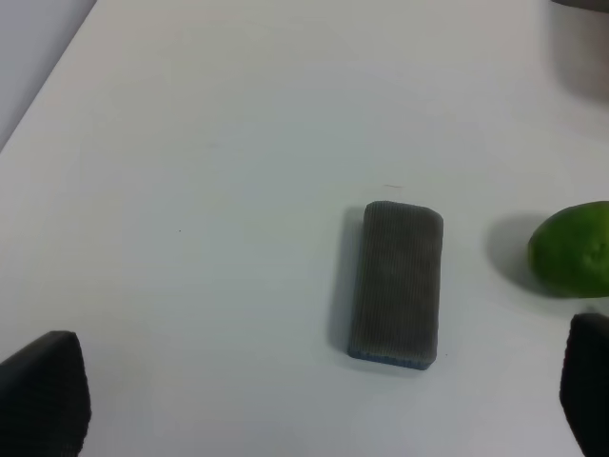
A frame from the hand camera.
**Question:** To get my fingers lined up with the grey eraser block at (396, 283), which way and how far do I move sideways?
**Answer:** 0.051 m to the right or so.

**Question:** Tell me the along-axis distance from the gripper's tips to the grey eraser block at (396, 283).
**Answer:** Approximately 0.198 m.

